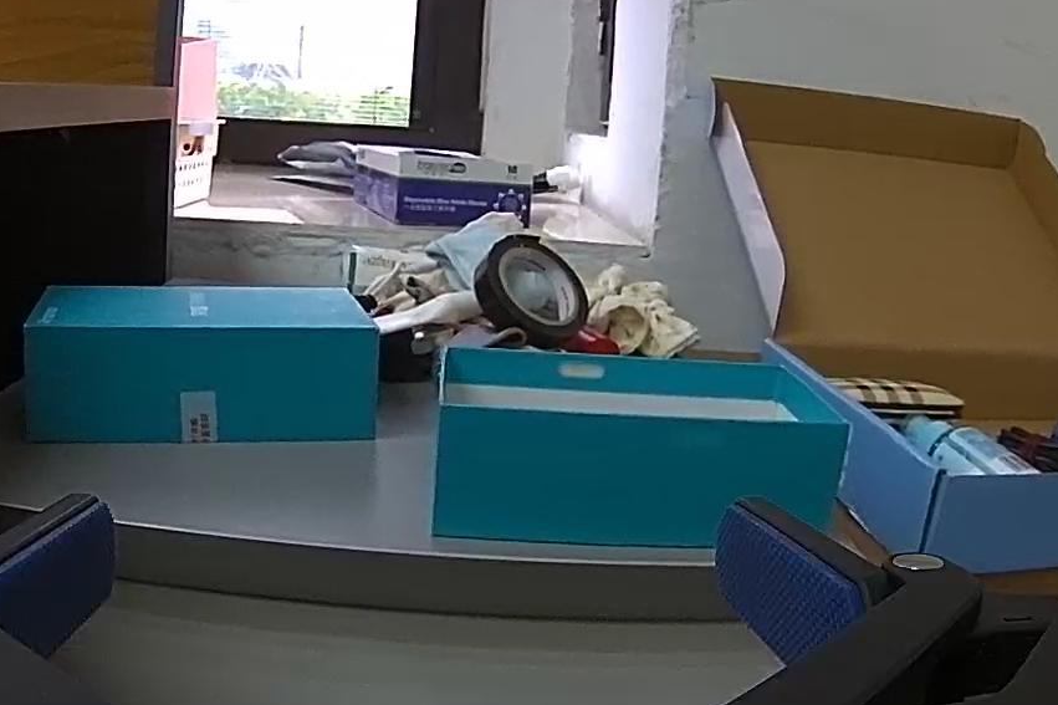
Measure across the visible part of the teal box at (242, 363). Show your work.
Real size ≈ 16.1 cm
Endpoints: (25, 363), (377, 363)
Size in pixels = 377 - 25 = 352 px
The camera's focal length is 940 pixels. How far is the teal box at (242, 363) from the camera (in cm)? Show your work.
Depth = focal length · real size / size in pixels = 940 · 16.1 / 352 = 43.0 cm
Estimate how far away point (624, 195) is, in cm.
92.4
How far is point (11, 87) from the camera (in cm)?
43.6
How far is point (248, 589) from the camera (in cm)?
33.3
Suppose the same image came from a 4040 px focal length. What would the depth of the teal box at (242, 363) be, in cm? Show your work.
Depth = focal length · real size / size in pixels = 4040 · 16.1 / 352 = 184.8 cm
